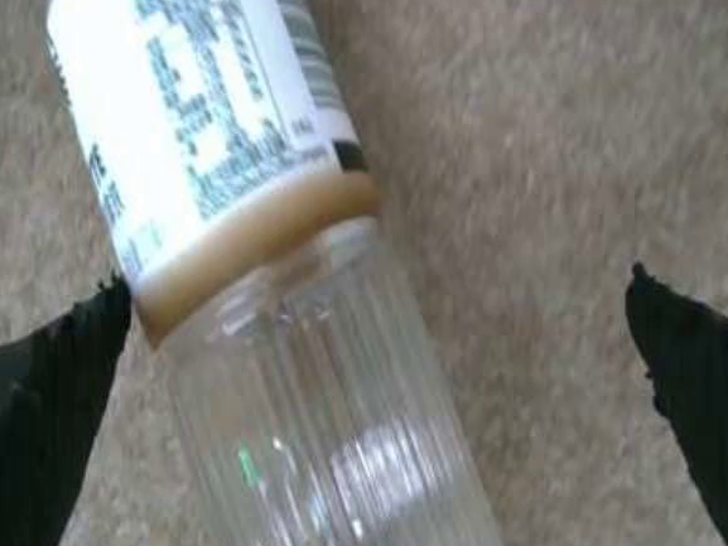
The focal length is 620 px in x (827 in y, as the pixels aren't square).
Query: closer to camera: the spot at 48,266 or the spot at 51,516?
Result: The spot at 51,516
Query: Is the spot at 4,172 more than 10 cm from where the picture was taken? Answer yes or no.
Result: Yes
Query: Report the depth value at the spot at 5,460. Report lengths in centimetres.
Result: About 8.5 cm
Query: From where the camera stands, is the spot at 674,380 or the spot at 8,149 closer?
Result: The spot at 674,380
Query: What's the distance to the spot at 34,194 from the camera position in centimetres?
Result: About 17.8 cm
